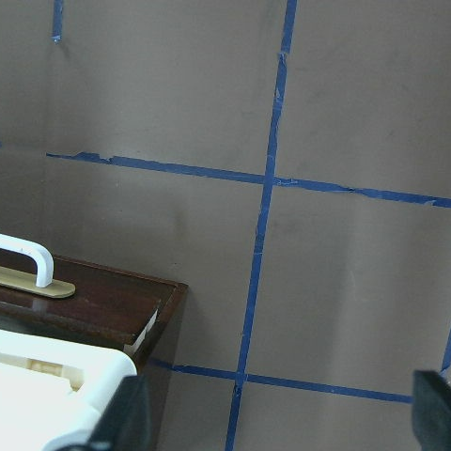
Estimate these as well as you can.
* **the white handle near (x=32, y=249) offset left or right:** left: 17.7 cm
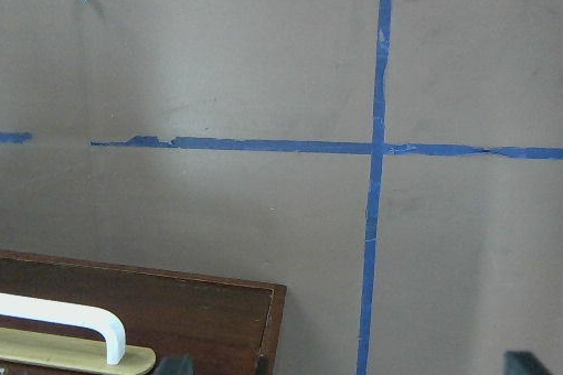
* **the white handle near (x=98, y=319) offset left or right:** left: 13.6 cm
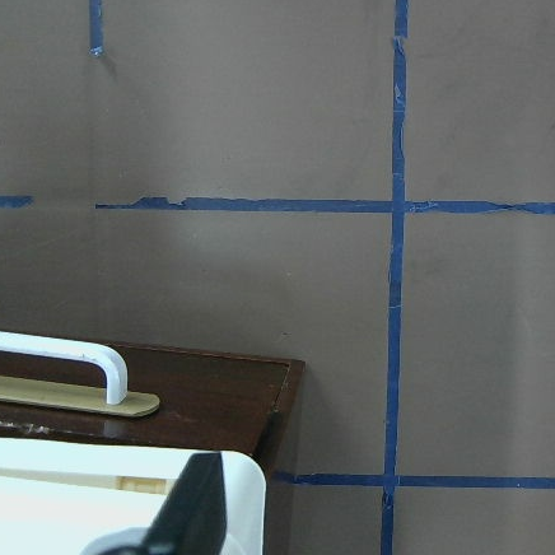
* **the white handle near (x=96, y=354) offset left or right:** left: 15.8 cm
